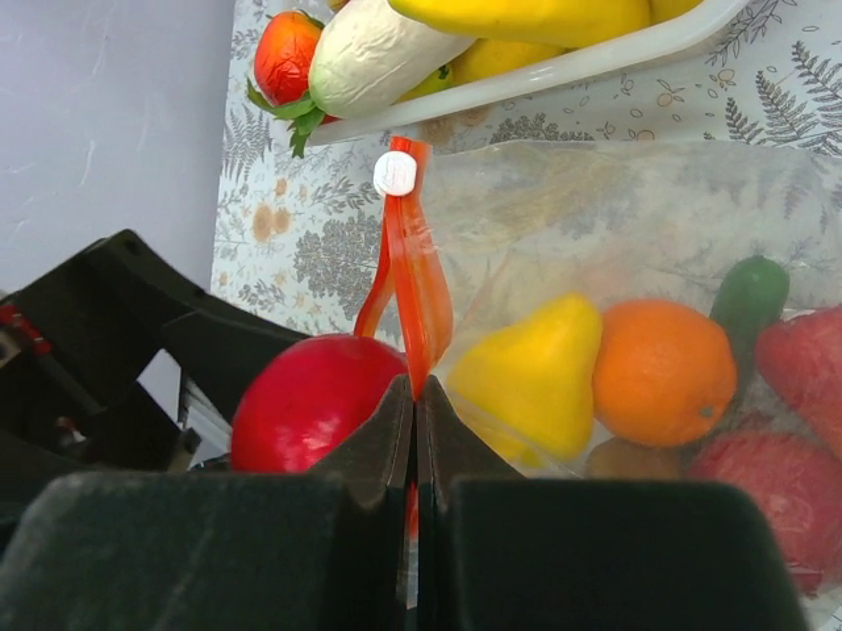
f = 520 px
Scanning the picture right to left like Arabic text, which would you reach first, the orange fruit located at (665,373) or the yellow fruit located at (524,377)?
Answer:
the orange fruit
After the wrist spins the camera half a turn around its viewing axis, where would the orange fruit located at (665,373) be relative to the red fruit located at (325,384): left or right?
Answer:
left
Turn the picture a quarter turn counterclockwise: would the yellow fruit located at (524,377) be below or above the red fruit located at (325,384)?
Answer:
above
